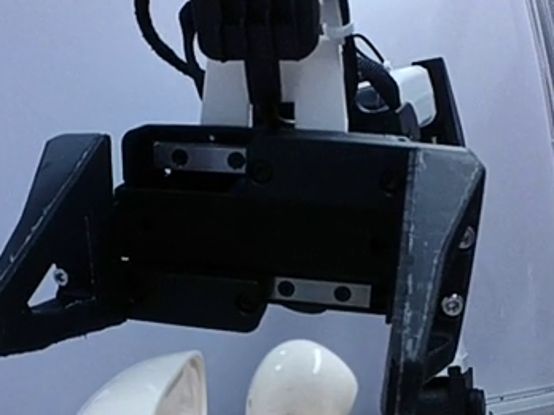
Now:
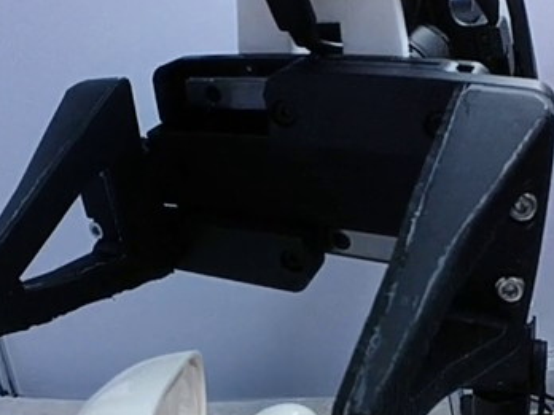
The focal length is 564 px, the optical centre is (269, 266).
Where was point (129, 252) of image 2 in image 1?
moved
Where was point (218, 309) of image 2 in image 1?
hidden
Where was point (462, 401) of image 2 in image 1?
out of view
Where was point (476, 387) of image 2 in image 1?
out of view
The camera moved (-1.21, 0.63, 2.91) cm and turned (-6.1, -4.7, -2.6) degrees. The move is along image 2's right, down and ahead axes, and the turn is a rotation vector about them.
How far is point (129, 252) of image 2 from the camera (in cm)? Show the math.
In image 1: it moved, so can't triangulate
Depth by eye ≈ 16.4 cm
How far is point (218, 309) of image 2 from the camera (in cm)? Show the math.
In image 1: hidden, so can't triangulate
Depth by eye ≈ 80.1 cm
